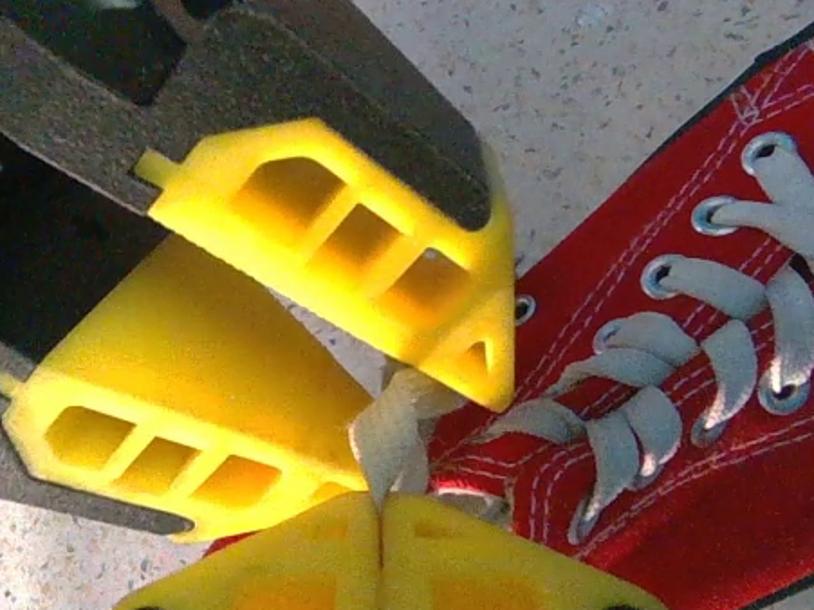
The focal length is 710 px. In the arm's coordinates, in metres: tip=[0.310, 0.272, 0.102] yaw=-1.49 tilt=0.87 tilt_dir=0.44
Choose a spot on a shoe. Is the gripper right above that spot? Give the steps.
Shoe: at (724, 434)
Spot straight below the gripper: (529, 525)
Gap right in the image ≈ 0.044 m
Gap up in the image ≈ 0.015 m
Image right, in the arm's axes = (cos(yaw), sin(yaw)) = (cos(-1.49), sin(-1.49)) = (0.081, -0.997)
Image up, in the arm's axes = (-sin(yaw), cos(yaw)) = (0.997, 0.081)
Move = gap right × image right + gap up × image up = 0.044 × (0.081, -0.997) + 0.015 × (0.997, 0.081) = (0.019, -0.043) m
Goal = tip + move = (0.310, 0.272) + (0.019, -0.043) = (0.329, 0.229) m
Distance to move = √(0.019² + (-0.043)²) = 0.047 m
Lined up (within 0.02 m)? 0.047 ≥ 0.02, so no
